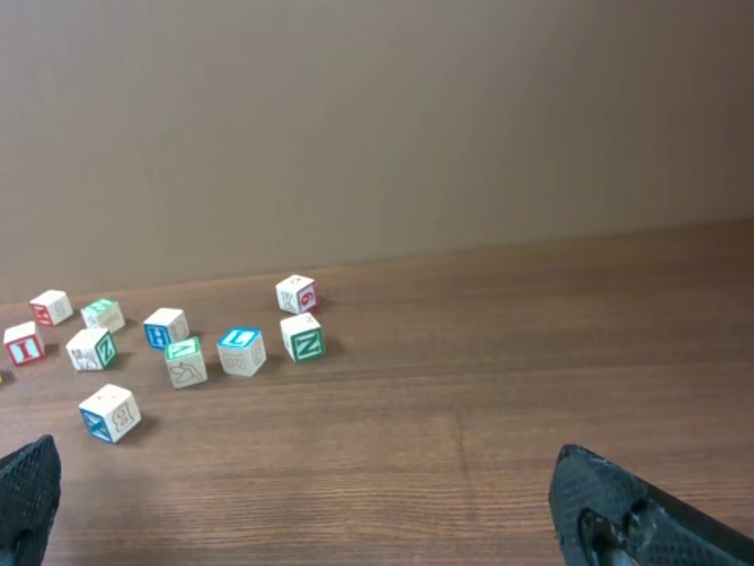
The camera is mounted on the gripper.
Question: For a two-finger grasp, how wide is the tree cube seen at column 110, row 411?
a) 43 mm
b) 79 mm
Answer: a) 43 mm

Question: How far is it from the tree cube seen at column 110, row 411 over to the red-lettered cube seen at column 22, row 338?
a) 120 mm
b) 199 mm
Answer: b) 199 mm

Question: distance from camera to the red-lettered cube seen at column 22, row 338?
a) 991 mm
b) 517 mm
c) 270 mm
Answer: b) 517 mm

